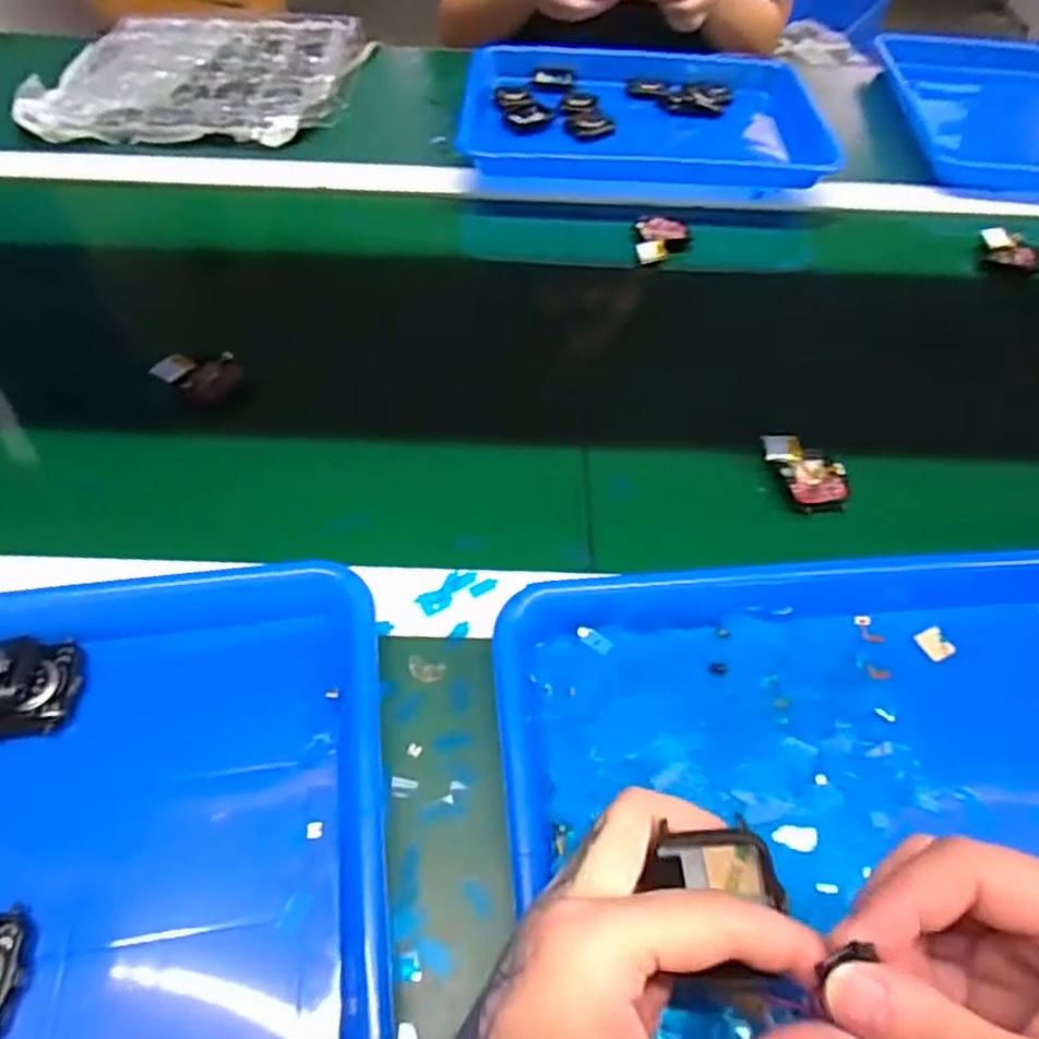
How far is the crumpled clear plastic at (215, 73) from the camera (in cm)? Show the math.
Edges: (22, 82), (348, 82)
Actual size ≈ 33.6 cm
Size in the image = 348 - 22 = 326 px
Focal length ≈ 730 px
Distance from the camera = focal length · actual size / size in the image = 730 · 33.6 / 326 = 75.2 cm
